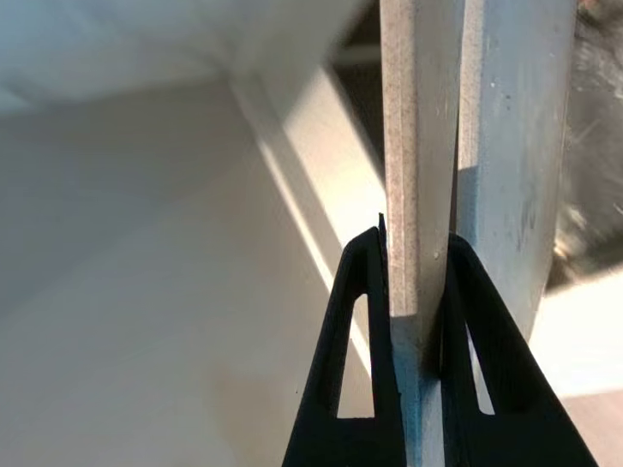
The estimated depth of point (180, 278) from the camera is 75.3 centimetres.
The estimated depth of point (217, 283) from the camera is 77.1 centimetres.
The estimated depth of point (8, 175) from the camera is 70.9 centimetres.
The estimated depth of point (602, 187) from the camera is 68.6 centimetres.
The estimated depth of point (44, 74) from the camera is 70.9 centimetres.
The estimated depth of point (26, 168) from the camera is 72.2 centimetres.
